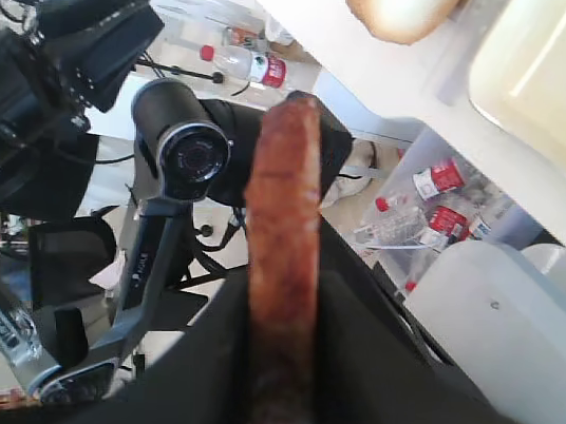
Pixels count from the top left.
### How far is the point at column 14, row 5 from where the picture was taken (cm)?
136.7 centimeters

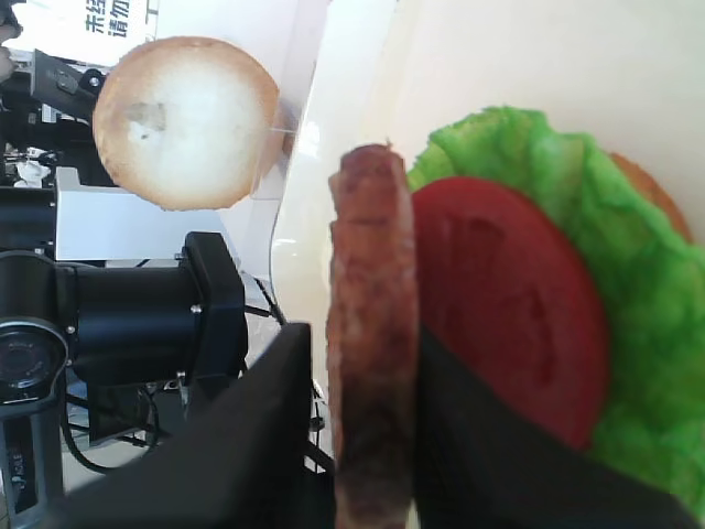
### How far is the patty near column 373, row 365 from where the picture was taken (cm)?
9.9 centimeters

